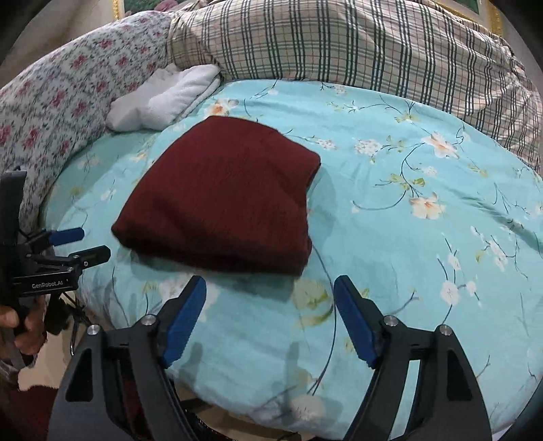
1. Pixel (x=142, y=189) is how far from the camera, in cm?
Around 21.2 centimetres
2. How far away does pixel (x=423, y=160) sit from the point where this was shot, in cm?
Around 32.0 centimetres
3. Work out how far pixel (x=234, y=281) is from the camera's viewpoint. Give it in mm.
Around 202 millimetres
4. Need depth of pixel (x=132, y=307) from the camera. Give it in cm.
Around 18.6 centimetres
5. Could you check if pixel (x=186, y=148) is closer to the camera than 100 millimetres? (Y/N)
N
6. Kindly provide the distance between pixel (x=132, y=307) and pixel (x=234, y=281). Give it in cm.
Around 12.9 centimetres
